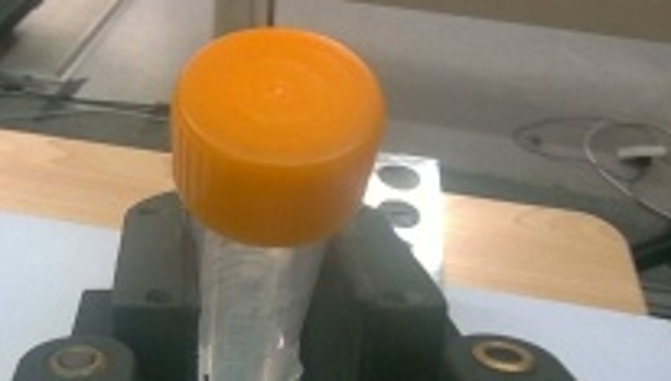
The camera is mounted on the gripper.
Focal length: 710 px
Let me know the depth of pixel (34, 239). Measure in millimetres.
Pixel (34, 239) sits about 344 millimetres away.
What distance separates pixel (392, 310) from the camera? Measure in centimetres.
Around 7.6 centimetres.
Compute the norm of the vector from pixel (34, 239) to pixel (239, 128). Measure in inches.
Close to 12.6 inches.
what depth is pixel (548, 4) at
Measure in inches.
Pixel (548, 4) sits about 55.5 inches away.
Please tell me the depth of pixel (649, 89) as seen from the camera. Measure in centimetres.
I'd estimate 206.3 centimetres.
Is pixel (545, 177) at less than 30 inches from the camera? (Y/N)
N.
